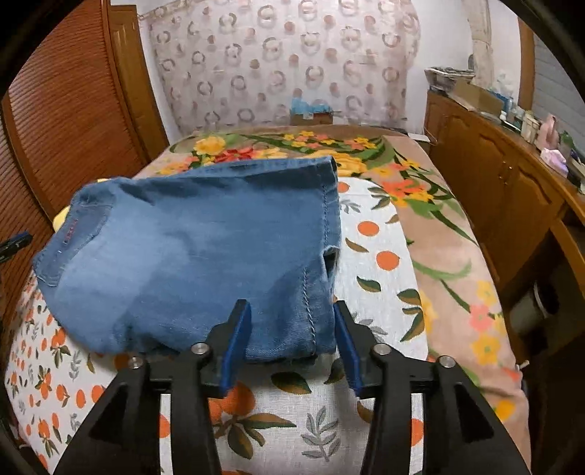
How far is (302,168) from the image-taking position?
9.84 inches

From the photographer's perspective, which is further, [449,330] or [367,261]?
[449,330]

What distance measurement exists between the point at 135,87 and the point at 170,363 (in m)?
2.260

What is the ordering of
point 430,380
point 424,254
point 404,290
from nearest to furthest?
point 430,380
point 404,290
point 424,254

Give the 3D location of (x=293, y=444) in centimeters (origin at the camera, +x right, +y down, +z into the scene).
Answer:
(0.2, 12.2, 10.5)

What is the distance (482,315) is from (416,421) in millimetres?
472

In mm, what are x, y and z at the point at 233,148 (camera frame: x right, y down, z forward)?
(-293, -521, 1072)

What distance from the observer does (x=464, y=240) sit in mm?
541

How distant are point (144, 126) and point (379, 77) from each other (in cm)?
203.9

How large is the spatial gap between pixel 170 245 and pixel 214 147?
108.0cm

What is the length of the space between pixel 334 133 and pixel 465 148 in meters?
0.875

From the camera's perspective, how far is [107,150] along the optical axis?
0.805 metres

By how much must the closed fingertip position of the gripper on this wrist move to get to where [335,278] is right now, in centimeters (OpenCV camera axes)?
(3.5, -1.3, 5.6)

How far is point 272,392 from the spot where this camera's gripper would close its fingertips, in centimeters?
6.0

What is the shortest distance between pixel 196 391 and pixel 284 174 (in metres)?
0.235

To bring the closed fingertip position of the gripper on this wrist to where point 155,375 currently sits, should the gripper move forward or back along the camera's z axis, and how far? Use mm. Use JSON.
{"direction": "back", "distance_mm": 66}

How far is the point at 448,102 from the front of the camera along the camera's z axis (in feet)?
3.533

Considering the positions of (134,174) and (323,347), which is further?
(134,174)

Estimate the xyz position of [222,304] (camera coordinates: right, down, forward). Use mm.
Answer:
(-51, 41, 164)

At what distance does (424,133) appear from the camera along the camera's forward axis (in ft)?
5.185

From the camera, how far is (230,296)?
0.556 feet

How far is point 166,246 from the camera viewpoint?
20.7 centimetres

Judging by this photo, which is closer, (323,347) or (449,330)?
(323,347)

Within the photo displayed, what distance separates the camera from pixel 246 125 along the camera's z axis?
1.792 meters

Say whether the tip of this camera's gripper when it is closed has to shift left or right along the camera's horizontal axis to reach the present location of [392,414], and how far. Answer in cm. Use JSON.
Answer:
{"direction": "right", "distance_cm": 2.7}

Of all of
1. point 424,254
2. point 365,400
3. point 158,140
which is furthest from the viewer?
point 158,140

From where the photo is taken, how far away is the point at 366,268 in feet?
0.626
